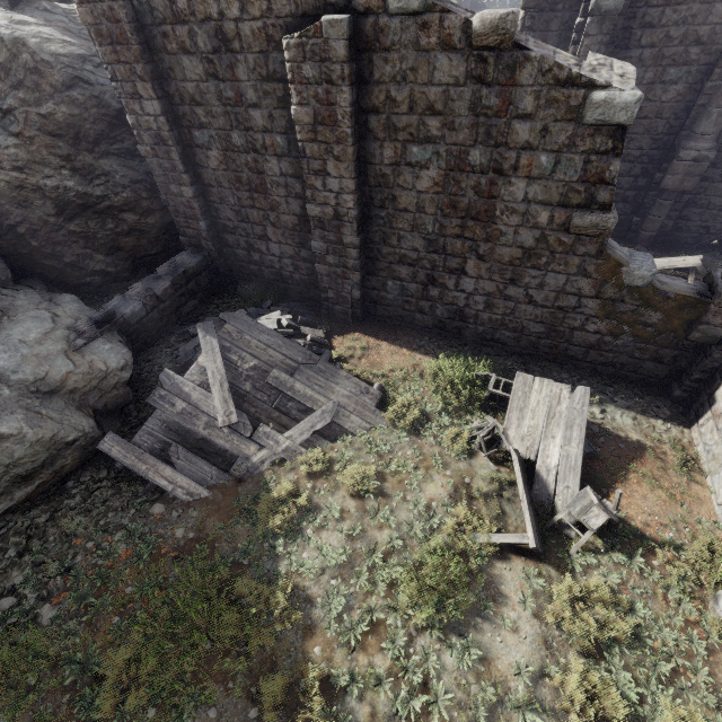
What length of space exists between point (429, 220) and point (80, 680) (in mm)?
9963

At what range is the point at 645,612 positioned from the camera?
550 centimetres

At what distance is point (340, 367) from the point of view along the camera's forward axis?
8562 mm

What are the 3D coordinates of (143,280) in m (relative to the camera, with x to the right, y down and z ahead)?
(-6.28, -2.33, 10.45)

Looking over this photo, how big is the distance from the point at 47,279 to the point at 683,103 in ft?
71.2

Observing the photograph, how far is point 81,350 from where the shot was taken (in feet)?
28.0

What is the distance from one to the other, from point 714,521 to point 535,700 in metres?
4.75

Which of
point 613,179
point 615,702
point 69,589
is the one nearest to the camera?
point 615,702

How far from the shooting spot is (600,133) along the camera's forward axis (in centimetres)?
614

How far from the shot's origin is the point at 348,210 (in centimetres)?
849

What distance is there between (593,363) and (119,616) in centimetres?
1106

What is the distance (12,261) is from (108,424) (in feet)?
24.8

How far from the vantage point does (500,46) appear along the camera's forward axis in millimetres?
5824

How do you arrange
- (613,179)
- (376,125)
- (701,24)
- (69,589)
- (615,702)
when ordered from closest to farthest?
(615,702)
(69,589)
(613,179)
(376,125)
(701,24)

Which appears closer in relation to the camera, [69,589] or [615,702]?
[615,702]

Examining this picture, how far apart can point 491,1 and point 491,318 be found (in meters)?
58.7

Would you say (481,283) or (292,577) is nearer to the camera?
(292,577)

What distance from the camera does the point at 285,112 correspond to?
7.89 metres

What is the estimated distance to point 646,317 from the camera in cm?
793

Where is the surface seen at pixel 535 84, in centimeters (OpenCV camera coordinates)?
(291, -462, 603)

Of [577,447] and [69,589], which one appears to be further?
[577,447]

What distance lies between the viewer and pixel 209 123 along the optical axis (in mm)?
8789

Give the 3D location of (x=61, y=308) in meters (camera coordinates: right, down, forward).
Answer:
(-8.08, -1.42, 9.74)
